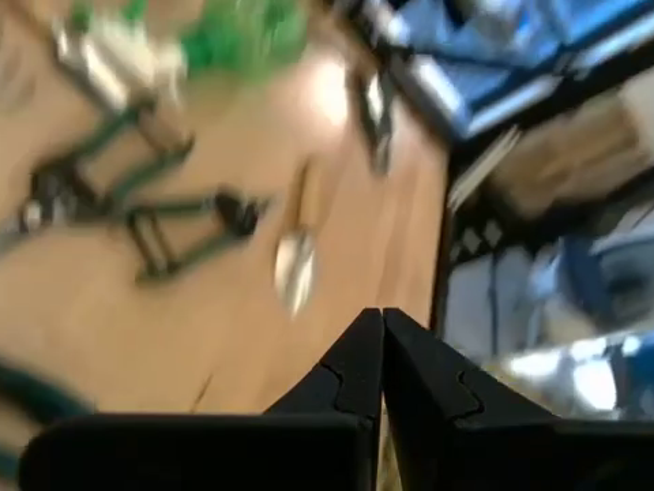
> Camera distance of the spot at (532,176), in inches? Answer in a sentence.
Relative to the camera, the spot at (532,176) sits at a depth of 142.8 in.
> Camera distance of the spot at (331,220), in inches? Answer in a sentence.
Relative to the camera, the spot at (331,220) sits at a depth of 18.1 in.
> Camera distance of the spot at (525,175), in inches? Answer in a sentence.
Relative to the camera, the spot at (525,175) sits at a depth of 143.1 in.
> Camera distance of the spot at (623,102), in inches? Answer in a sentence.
Relative to the camera, the spot at (623,102) sits at a depth of 110.7 in.
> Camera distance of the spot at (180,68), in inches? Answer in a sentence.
Relative to the camera, the spot at (180,68) sits at a depth of 13.8 in.
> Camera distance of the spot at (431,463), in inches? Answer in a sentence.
Relative to the camera, the spot at (431,463) sits at a depth of 2.6 in.
